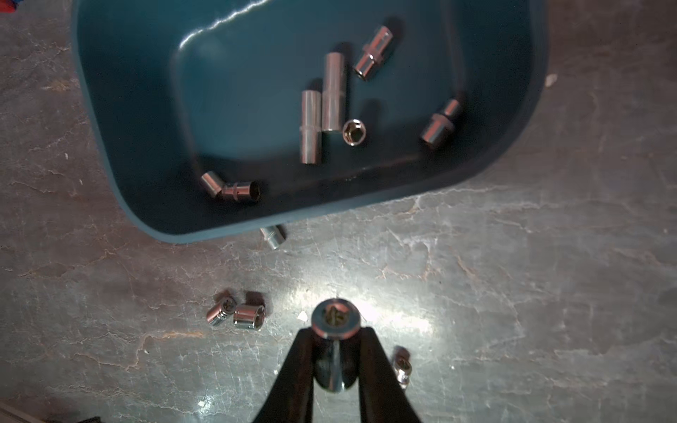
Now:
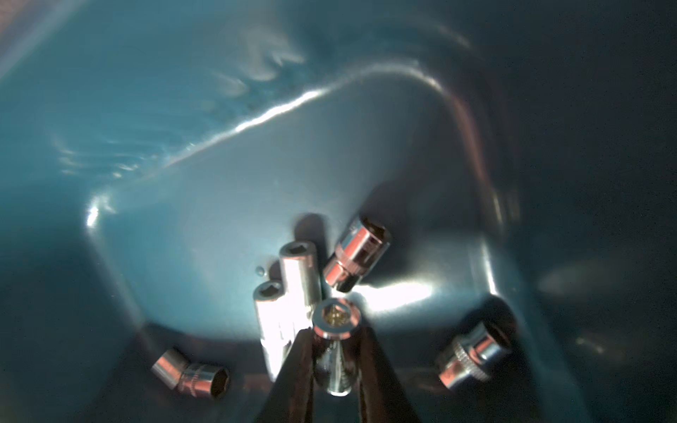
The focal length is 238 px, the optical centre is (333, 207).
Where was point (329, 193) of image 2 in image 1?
[359, 25]
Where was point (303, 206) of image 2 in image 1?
[341, 36]
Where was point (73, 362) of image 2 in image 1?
[149, 149]
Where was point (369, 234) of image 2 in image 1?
[385, 33]
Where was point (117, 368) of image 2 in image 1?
[173, 174]
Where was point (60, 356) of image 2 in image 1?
[142, 139]
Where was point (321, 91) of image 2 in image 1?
out of view
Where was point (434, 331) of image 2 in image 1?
[420, 121]
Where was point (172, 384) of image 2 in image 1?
[214, 193]
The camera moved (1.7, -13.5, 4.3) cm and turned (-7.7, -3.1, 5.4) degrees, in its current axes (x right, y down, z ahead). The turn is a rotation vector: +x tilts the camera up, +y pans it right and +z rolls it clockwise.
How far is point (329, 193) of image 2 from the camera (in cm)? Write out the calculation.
Same point in image 1: (359, 25)
Lens distortion: small, but non-square pixels can throw off triangulation
Depth by eye ~ 10.4 cm
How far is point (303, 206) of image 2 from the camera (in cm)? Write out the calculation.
Same point in image 1: (341, 36)
Lens distortion: small, but non-square pixels can throw off triangulation
Depth by eye ~ 10.9 cm
